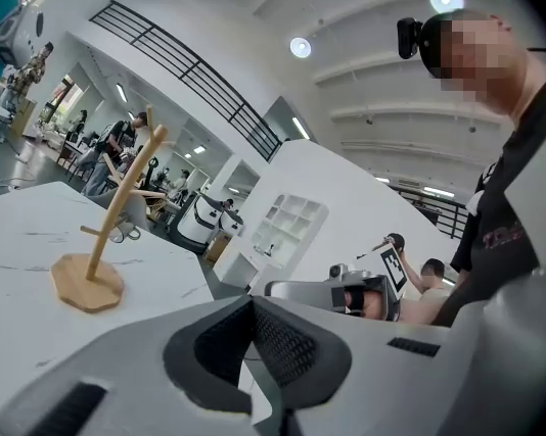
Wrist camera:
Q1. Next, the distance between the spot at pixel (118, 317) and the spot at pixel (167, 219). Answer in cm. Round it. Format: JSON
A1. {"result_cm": 322}

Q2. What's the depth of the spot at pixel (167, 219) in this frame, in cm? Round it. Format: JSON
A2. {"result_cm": 276}

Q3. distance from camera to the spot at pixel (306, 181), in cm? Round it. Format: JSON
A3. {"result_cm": 298}

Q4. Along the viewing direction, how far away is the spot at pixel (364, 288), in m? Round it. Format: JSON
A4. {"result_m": 0.15}

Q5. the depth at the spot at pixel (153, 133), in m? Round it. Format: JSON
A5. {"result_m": 0.19}

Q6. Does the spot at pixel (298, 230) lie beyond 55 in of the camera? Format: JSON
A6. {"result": true}

